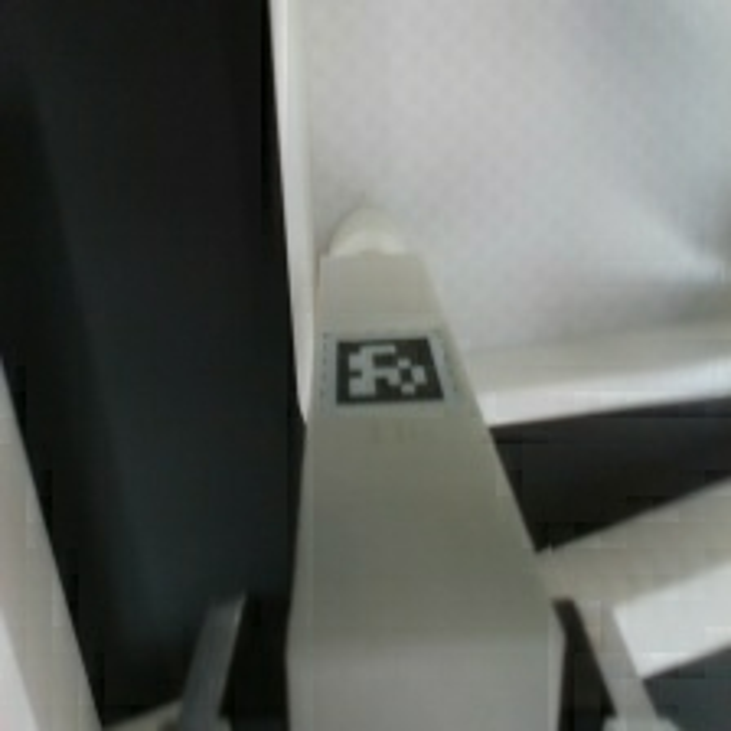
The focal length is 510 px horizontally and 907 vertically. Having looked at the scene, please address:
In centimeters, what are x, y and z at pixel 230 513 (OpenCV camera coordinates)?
(-5.8, 3.6, 21.3)

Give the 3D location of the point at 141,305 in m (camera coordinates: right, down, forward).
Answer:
(-0.087, -0.012, 0.196)

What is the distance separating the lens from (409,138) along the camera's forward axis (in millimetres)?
187

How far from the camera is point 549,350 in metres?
0.20

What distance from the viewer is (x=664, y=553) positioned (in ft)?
0.66

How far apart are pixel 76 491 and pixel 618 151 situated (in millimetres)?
222

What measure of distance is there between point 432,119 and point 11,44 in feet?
0.48

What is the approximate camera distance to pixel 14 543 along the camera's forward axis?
195mm

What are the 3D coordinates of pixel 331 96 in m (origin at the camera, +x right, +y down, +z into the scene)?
(-0.014, -0.053, 0.183)

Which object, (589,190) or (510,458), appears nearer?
(589,190)

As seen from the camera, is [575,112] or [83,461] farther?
[83,461]

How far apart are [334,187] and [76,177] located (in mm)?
94

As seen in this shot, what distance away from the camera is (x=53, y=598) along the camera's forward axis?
0.698 ft

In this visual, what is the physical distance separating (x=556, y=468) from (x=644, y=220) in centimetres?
6.4

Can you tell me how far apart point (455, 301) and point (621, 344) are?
0.07 m

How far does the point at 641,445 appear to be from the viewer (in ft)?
0.70

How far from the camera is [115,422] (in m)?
0.20

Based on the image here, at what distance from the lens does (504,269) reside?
196 millimetres

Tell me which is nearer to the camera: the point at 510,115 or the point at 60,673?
the point at 510,115

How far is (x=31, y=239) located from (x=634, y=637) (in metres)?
0.24

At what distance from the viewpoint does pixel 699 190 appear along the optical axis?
19.2cm
